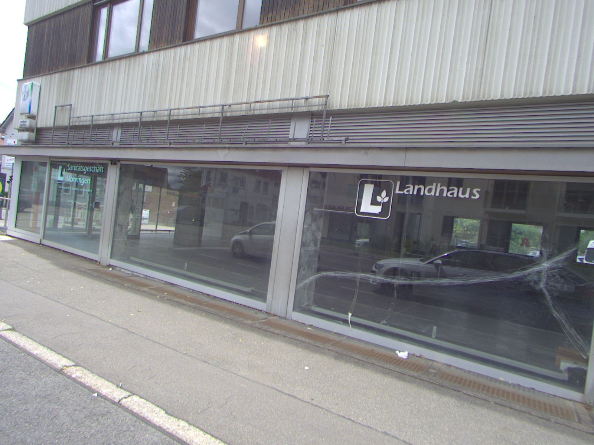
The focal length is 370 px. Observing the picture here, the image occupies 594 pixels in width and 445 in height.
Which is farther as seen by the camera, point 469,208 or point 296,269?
point 469,208

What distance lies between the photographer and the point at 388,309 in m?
6.72

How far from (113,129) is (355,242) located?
1211 centimetres

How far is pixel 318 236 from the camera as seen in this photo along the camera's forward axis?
19.9ft

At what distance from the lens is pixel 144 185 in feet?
44.5

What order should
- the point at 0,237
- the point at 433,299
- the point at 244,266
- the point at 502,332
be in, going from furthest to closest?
the point at 0,237, the point at 244,266, the point at 433,299, the point at 502,332

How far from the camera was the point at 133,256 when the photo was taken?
912cm

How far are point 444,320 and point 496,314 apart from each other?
207 centimetres

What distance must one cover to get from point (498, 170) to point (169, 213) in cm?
2636

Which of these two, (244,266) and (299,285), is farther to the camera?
(244,266)

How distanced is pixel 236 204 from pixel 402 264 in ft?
19.7

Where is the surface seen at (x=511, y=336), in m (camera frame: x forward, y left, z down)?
(5.93, -3.47, 1.77)

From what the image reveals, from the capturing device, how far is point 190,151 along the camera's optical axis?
6472mm

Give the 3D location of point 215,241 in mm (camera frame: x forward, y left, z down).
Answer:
(17294, 3856, 859)

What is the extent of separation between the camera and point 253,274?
29.2 ft

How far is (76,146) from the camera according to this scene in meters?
8.48

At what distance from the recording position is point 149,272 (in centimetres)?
741

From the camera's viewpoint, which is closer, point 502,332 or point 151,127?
point 502,332

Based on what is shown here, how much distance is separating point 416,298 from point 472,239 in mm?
7299

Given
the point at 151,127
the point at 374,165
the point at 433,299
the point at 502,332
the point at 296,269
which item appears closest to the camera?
the point at 374,165

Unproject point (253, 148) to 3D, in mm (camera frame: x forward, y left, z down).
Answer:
(5691, 681, -1104)

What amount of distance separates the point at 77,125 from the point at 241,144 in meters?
5.36

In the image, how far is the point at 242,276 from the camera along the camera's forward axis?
27.4ft
